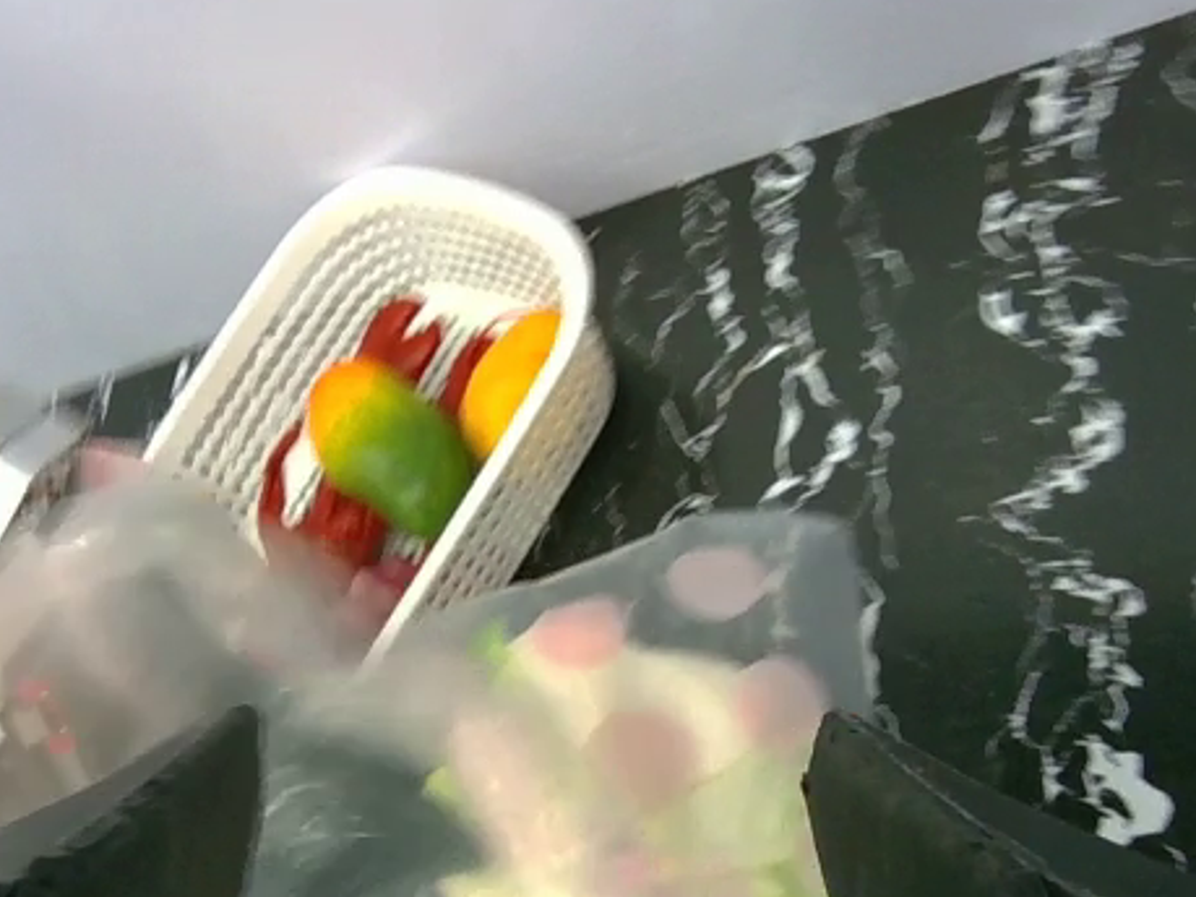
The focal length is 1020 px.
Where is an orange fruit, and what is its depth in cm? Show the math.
Position in the image: (514, 358)
Opposite edges: (467, 439), (542, 311)
Size in pixels = sqrt((542 - 467)^2 + (439 - 311)^2) = 148 px
True size ≈ 7.6 cm
Depth = focal length * true size / size in pixels = 1020 * 7.6 / 148 = 52.4 cm
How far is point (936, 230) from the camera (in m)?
0.490
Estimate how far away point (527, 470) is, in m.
0.493
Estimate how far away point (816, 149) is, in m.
0.541
